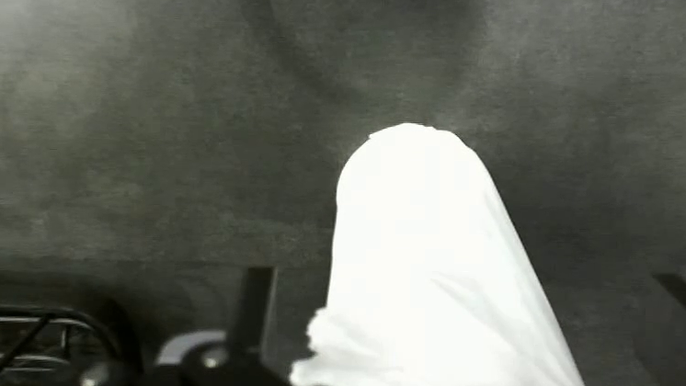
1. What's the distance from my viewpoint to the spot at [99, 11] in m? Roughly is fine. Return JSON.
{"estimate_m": 0.31}
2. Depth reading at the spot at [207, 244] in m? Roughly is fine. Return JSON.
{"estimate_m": 0.35}
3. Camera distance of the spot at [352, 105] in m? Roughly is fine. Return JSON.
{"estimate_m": 0.32}
